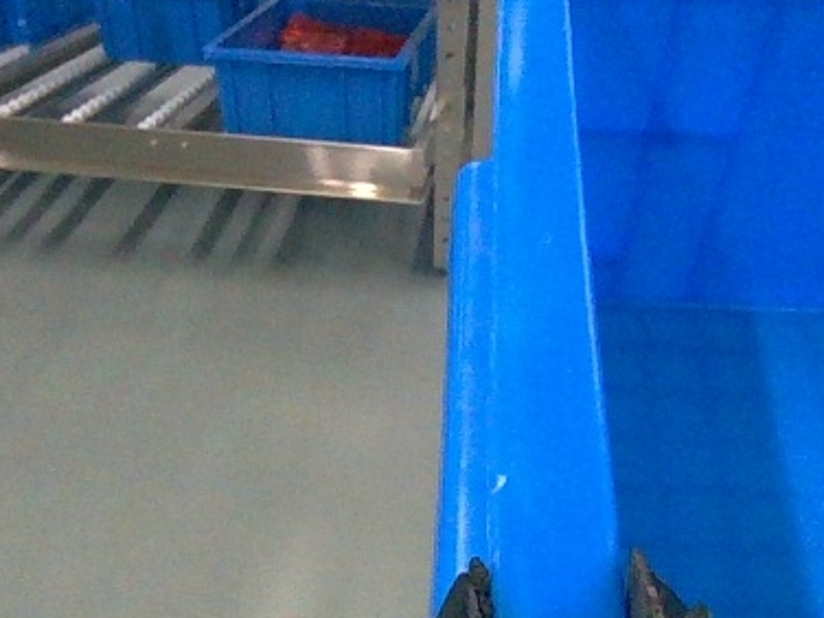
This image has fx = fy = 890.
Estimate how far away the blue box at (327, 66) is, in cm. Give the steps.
Actual span ~ 38.9 cm
Edges: (208, 57), (431, 75)
Apparent span = sqrt((431 - 208)**2 + (75 - 57)**2) = 224 px
Distance from the camera = focal length * actual span / apparent span = 890 * 38.9 / 224 = 154.6 cm
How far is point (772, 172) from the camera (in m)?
0.286
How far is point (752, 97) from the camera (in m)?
0.261
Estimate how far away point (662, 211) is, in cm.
29.9
